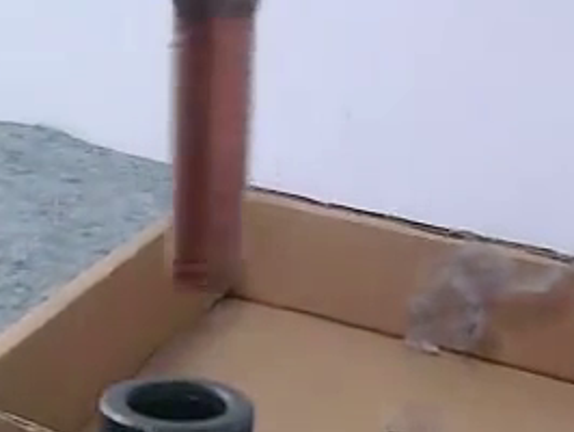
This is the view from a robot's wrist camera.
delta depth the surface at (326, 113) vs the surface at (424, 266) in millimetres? 146 mm.
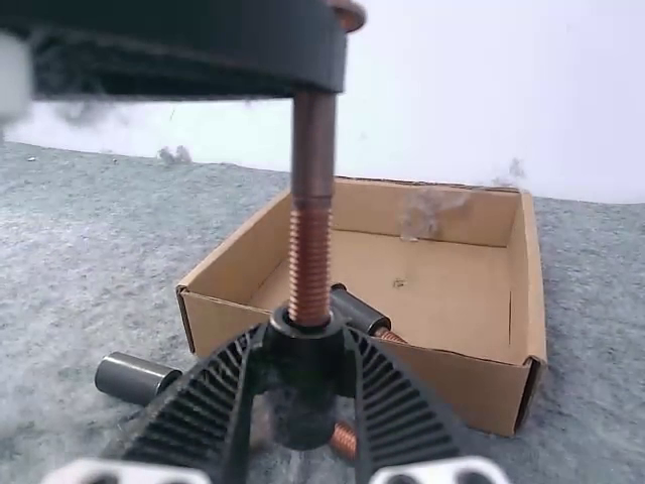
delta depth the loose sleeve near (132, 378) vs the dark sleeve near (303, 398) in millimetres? 95 mm.
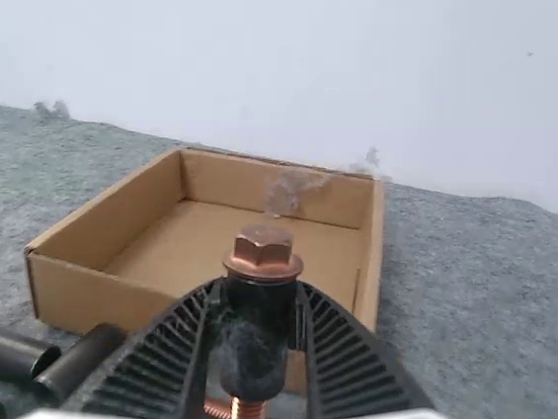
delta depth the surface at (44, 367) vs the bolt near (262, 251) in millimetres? 83 mm.
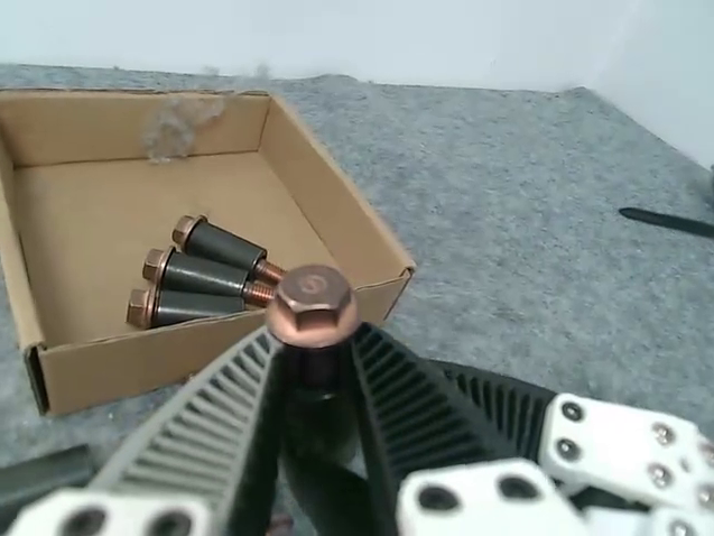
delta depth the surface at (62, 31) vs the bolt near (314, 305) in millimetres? 266 mm.
